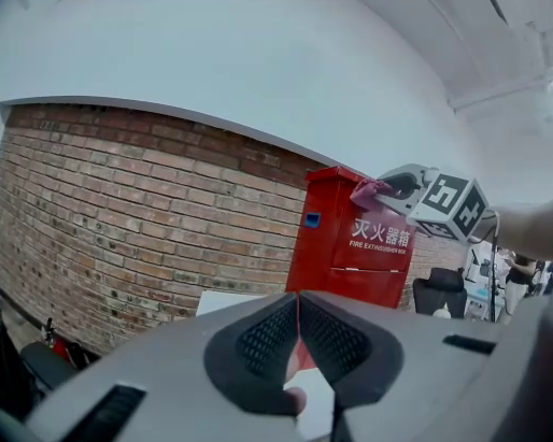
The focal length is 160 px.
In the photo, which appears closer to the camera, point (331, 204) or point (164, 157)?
point (331, 204)

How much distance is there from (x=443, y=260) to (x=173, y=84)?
260.5 centimetres

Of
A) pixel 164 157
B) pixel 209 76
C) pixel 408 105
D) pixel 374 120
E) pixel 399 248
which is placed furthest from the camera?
pixel 408 105

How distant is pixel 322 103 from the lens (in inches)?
23.44

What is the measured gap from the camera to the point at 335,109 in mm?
613

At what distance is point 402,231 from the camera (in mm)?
376

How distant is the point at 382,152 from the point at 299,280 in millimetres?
776

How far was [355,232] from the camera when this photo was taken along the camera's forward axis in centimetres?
34.0

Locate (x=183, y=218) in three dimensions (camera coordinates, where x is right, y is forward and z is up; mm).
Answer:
(-388, 641, 6)

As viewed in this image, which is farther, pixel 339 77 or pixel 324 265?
pixel 339 77

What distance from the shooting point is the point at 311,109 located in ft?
1.925

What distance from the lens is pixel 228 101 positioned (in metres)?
0.507

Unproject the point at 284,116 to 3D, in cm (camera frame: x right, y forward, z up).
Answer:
(2.4, 56.5, 40.9)

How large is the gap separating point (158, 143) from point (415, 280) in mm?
1821

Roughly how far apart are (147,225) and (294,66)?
0.932 meters

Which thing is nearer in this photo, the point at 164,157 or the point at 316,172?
the point at 316,172

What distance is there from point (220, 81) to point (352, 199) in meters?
0.640

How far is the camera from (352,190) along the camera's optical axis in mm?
328

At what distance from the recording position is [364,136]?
0.667 meters

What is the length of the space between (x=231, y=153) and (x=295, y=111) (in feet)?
1.046

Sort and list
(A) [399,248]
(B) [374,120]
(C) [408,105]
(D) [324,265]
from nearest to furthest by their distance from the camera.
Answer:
(D) [324,265] → (A) [399,248] → (B) [374,120] → (C) [408,105]

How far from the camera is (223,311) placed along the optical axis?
8.5 cm

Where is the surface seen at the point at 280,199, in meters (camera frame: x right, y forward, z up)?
(0.016, 0.737, 0.098)
